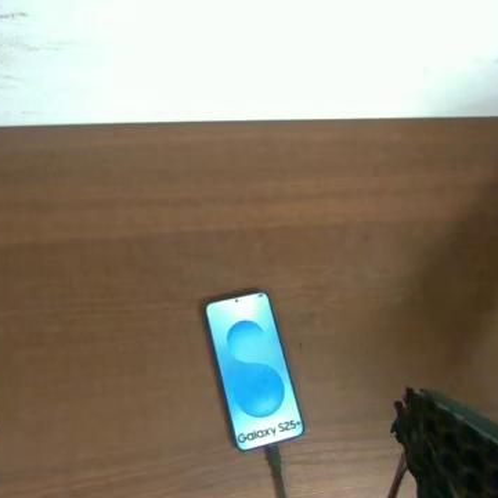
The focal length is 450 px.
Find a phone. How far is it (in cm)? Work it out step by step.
Location: (252, 365)
Endpoints: (235, 296), (272, 443)
Size in pixels = √((272 - 235)² + (443 - 296)²) = 152 px
Real size ≈ 15.9 cm
Distance from the camera = focal length · real size / size in pixels = 450 · 15.9 / 152 = 47.1 cm
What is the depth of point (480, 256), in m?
0.574
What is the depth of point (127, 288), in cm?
50.3
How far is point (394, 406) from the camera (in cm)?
49.8
